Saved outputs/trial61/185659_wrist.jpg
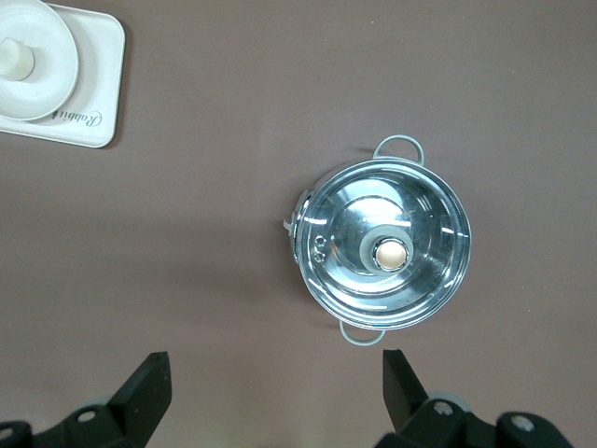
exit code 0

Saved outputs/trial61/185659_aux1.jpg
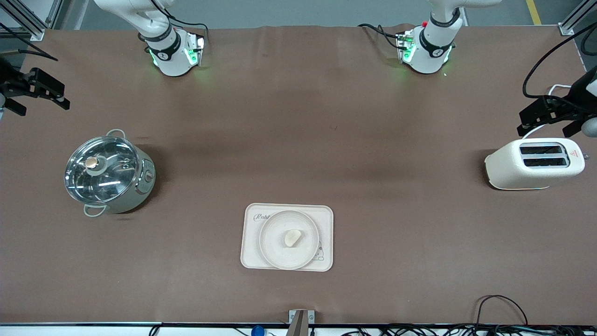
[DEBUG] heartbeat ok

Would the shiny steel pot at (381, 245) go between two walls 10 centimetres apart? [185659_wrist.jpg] No
